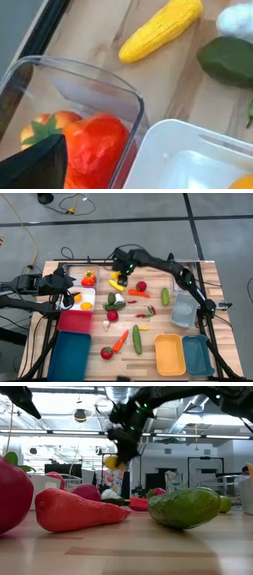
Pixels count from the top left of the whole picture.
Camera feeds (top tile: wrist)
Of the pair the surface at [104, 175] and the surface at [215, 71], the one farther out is the surface at [215, 71].
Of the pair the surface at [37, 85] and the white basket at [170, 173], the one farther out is the surface at [37, 85].
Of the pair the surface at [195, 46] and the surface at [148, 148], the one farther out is the surface at [195, 46].
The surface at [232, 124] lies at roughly 13.9 inches from the camera.
